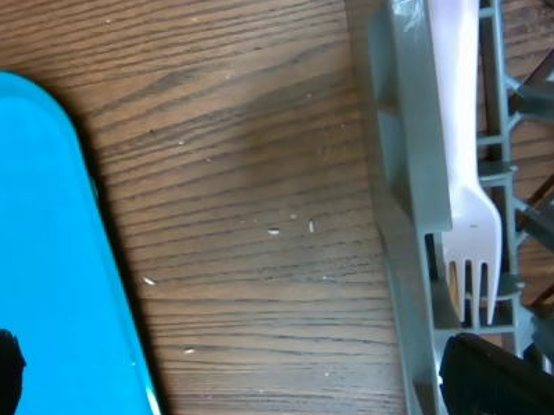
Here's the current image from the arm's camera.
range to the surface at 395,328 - 0.249 meters
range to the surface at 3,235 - 0.262 meters
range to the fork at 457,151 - 0.182 meters
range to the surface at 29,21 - 0.227 meters
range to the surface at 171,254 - 0.254 meters
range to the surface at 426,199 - 0.125 meters
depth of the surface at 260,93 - 0.223 meters
